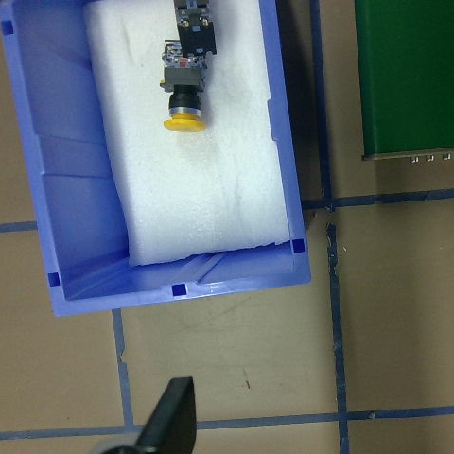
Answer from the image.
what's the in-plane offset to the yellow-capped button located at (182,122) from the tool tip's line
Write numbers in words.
eleven centimetres to the left, then thirteen centimetres up
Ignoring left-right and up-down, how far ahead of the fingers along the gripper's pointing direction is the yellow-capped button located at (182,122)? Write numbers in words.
twenty-six centimetres
